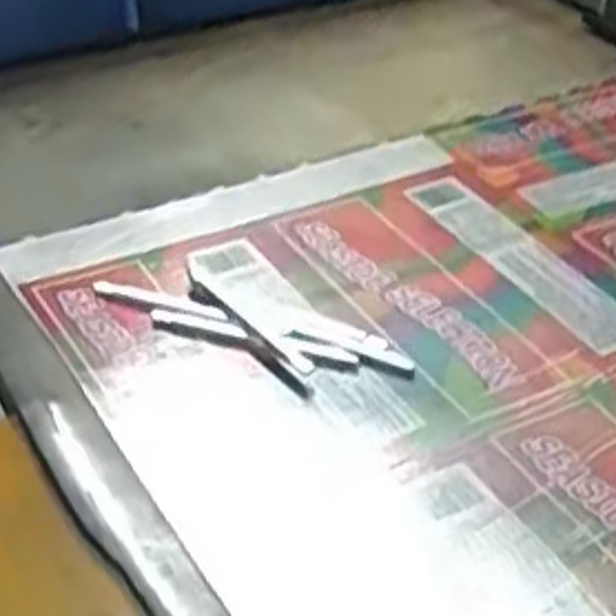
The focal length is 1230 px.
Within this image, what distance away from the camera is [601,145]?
64.1 centimetres

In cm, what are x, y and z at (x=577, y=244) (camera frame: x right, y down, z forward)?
(12.4, -2.9, 56.2)

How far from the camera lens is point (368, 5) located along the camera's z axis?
0.786 metres

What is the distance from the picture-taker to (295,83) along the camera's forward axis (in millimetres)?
712

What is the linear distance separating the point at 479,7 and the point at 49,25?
0.258 m

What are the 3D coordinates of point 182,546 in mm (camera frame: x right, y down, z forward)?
(-42, 80, 412)

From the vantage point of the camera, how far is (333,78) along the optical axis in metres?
0.718

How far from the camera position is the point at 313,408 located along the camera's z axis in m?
0.476

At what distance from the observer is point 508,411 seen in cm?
46.8

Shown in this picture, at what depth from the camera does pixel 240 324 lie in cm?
51.6

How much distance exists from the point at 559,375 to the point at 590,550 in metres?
0.096

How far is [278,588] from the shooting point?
39.6 centimetres

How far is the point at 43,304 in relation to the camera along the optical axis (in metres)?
0.537

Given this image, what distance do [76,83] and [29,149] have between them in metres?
0.068

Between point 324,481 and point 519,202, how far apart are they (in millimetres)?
217

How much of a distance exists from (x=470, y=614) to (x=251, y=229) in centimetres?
24.6

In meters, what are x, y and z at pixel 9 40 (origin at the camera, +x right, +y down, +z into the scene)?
(-0.167, -0.149, 0.732)
